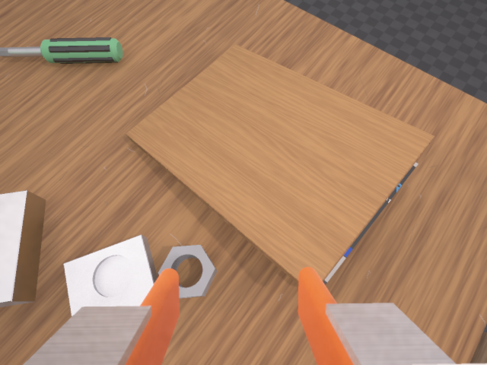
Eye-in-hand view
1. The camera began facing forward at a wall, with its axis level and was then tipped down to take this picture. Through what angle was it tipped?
68°
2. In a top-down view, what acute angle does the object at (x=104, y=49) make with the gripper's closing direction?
0°
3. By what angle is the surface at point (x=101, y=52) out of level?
68°
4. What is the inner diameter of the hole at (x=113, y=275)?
2.7 cm
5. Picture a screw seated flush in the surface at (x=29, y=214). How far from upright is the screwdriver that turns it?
90°
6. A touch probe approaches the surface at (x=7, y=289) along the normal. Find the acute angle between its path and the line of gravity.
0°
